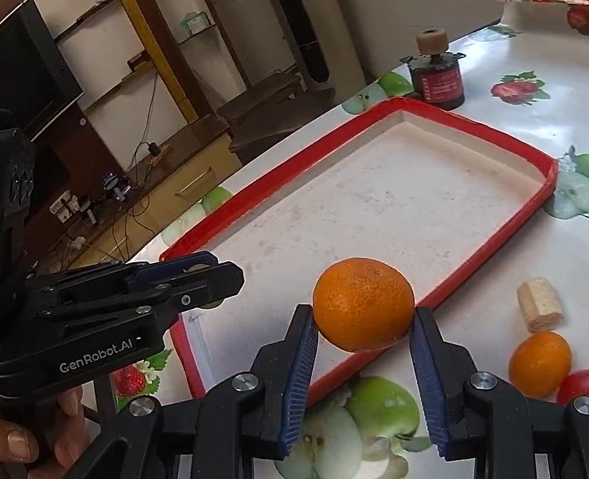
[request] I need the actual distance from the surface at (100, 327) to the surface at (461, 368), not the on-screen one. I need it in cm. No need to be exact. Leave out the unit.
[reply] 13
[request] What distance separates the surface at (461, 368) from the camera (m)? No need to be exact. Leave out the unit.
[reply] 0.08
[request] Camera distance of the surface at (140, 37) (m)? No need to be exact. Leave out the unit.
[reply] 1.60
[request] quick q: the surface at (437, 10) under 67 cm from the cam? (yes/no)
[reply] No
